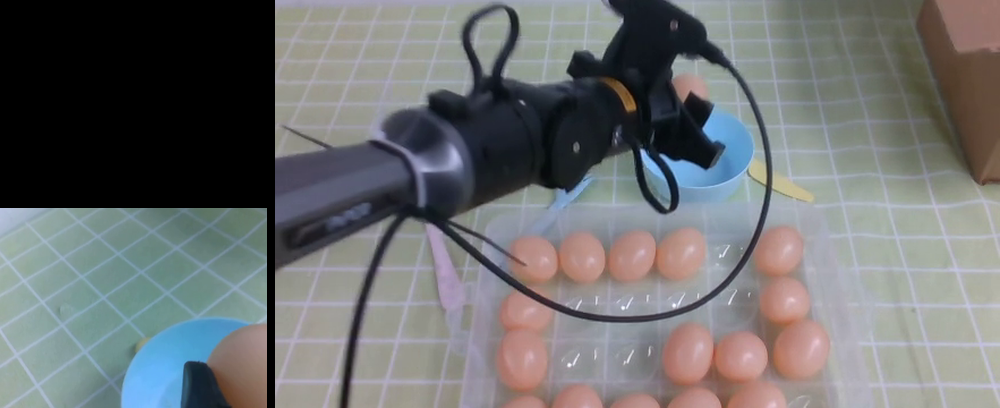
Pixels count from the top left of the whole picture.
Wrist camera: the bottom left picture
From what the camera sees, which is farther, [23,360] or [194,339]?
[23,360]

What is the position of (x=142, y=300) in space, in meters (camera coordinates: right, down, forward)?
(0.009, -0.008, 0.353)

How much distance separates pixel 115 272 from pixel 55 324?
3.39 inches

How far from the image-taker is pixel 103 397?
29.0cm

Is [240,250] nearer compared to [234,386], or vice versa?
[234,386]

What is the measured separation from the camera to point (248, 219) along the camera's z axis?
40.2cm

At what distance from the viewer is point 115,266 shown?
39.3 cm

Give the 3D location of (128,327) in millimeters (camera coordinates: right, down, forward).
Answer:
(-5, 18, 334)

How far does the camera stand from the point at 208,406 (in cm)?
8.3

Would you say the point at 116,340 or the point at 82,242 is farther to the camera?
the point at 82,242

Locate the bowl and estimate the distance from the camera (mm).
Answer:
[160, 393], 274 mm

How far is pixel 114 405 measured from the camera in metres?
0.284

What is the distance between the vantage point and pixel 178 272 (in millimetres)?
369

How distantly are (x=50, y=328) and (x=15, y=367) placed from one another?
49 millimetres

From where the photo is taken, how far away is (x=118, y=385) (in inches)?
11.65

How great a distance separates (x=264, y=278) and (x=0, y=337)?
266 millimetres

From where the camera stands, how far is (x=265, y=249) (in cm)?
36.8
